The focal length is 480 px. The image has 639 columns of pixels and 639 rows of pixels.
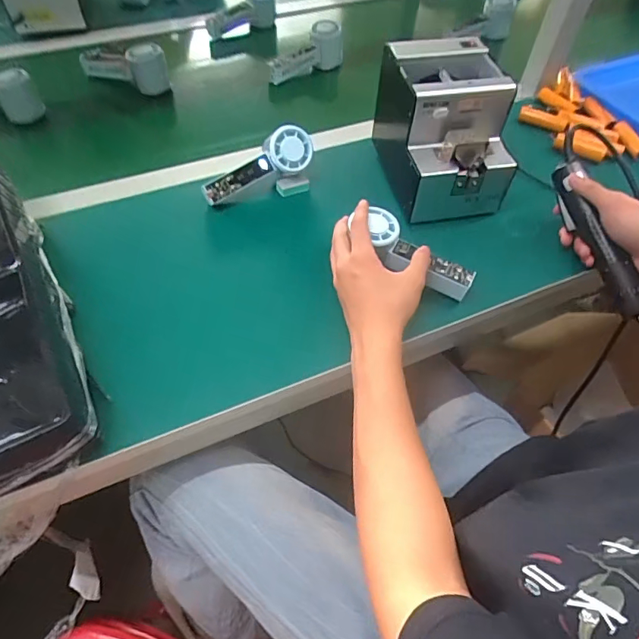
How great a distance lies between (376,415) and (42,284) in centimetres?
35.7

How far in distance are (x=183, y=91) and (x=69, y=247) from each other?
15.59 inches

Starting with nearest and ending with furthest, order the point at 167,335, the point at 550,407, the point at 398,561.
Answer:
the point at 398,561
the point at 167,335
the point at 550,407

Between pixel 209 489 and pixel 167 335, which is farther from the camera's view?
pixel 167 335

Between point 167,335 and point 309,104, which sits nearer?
point 167,335

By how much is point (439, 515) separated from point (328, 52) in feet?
2.586

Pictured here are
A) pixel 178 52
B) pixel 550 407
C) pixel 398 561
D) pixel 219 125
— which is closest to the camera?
pixel 398 561

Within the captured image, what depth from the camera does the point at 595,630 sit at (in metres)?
0.201

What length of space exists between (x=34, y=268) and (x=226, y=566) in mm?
364

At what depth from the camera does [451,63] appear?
0.603 metres

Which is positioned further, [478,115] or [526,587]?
[478,115]

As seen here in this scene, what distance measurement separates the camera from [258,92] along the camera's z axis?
0.834m

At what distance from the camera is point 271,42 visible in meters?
0.997

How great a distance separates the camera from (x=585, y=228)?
55.3cm

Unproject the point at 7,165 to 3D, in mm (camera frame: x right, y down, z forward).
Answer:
(-462, -228, 708)

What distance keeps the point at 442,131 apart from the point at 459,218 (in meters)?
0.111

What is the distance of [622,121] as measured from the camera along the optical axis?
0.732m

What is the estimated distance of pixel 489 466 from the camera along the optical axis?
1.804 ft

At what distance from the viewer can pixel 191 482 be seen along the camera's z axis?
0.517 m

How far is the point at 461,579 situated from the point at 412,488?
0.068 metres

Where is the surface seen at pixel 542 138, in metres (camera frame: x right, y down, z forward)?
(0.347, -0.282, 0.747)

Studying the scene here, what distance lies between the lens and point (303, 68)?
83.5 centimetres

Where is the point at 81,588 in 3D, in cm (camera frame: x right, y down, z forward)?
(-27.2, 30.8, 54.8)
